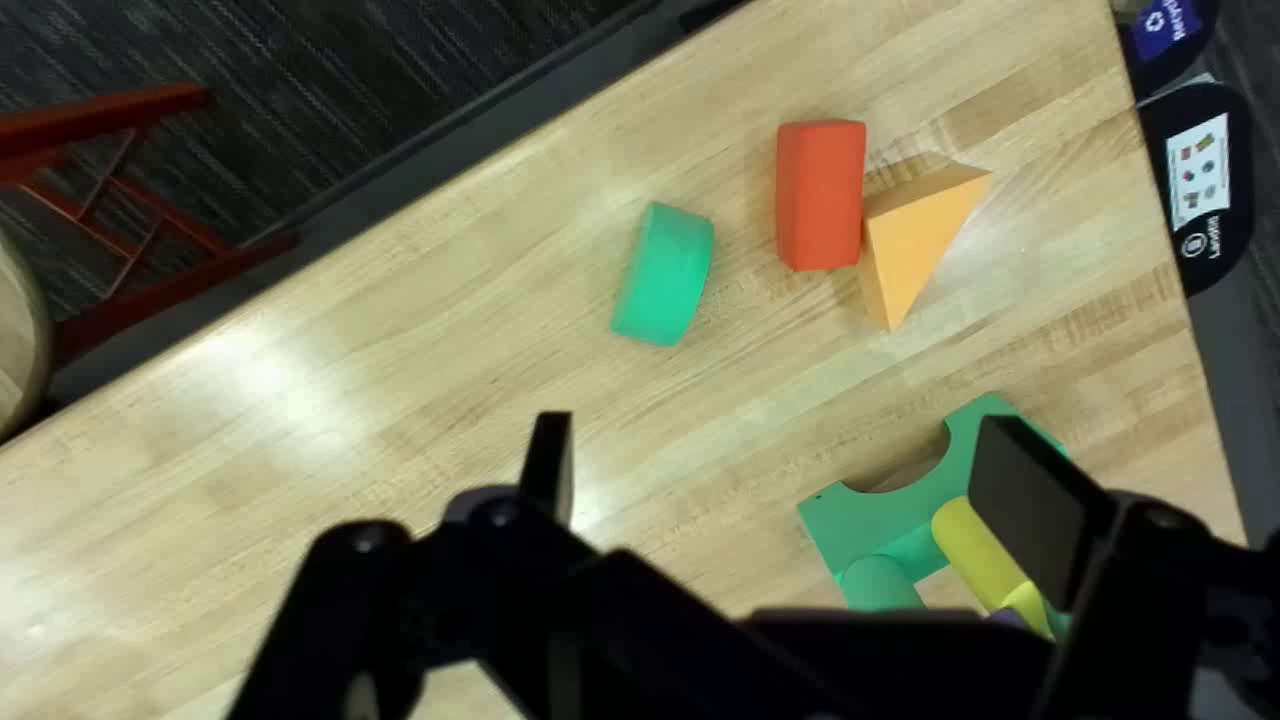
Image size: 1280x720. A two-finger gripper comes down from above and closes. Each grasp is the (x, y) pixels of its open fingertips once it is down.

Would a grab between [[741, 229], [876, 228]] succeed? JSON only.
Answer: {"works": false, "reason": "blocked"}

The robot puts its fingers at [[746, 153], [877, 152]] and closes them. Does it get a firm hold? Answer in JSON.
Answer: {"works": true}

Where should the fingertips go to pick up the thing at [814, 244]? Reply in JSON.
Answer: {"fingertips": [[749, 183], [872, 176]]}

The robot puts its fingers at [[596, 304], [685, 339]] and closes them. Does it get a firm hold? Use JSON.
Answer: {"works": true}

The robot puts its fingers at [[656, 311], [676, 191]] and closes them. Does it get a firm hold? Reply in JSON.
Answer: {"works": false, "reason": "finger_hits_object"}

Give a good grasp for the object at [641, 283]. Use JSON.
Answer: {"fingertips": [[629, 343], [694, 203]]}

